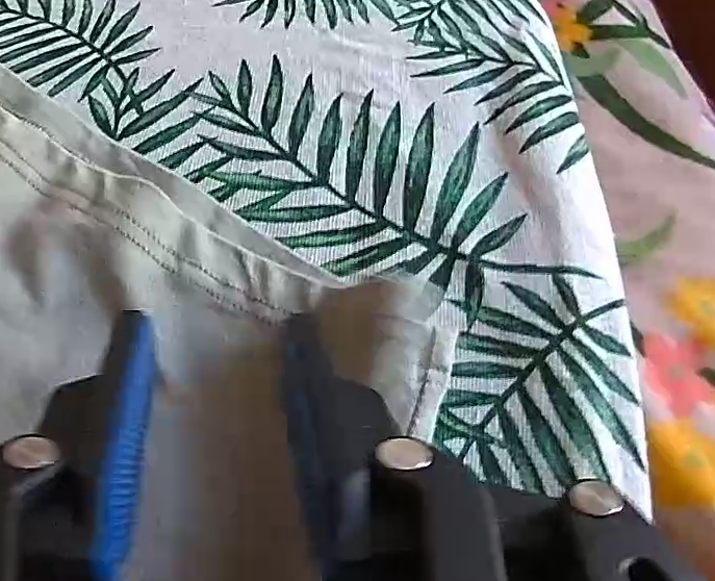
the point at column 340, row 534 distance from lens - 0.080 m
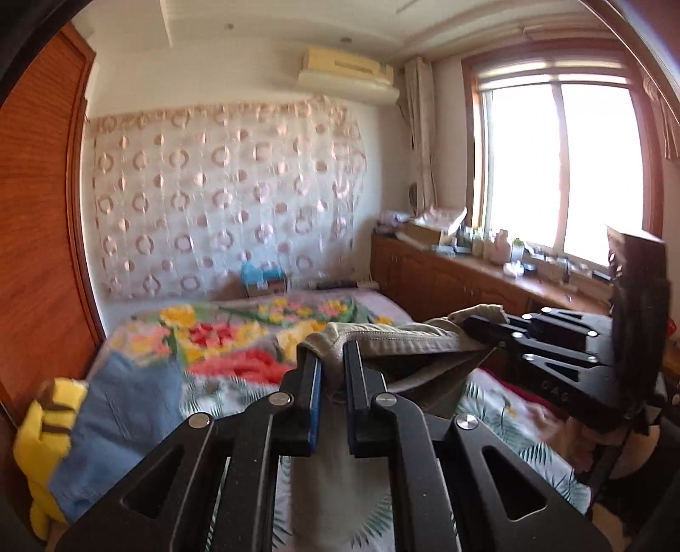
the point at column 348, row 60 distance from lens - 1.614 m
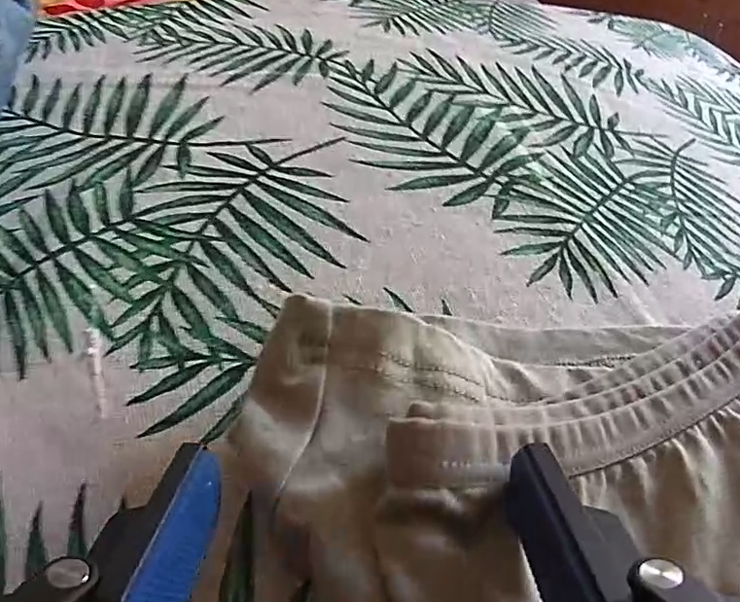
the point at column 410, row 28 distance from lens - 0.338 m
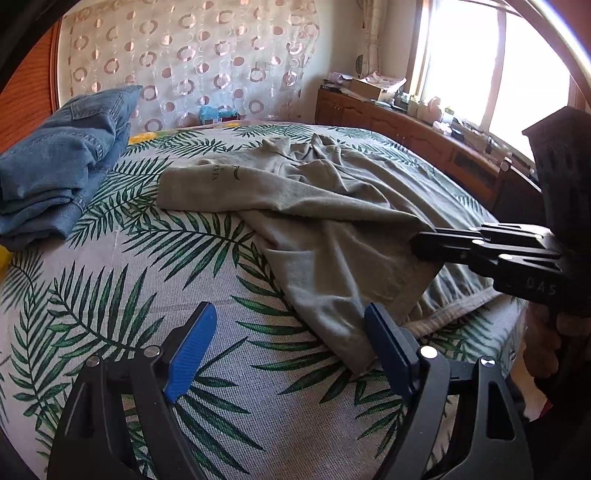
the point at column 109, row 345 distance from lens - 0.097 m
